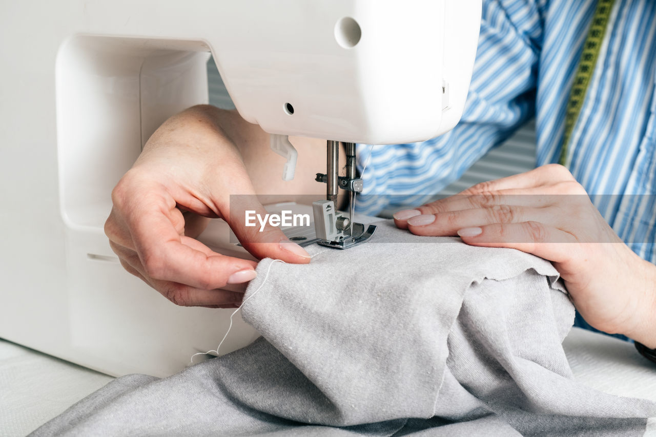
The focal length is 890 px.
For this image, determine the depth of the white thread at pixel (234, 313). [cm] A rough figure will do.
About 41 cm.
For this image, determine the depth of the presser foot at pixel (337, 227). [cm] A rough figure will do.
About 44 cm.
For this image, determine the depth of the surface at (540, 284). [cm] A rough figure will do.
About 42 cm.
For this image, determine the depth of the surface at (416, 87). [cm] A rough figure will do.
About 40 cm.
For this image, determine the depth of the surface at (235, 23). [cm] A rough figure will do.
About 41 cm.
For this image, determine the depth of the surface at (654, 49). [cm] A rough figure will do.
About 60 cm.
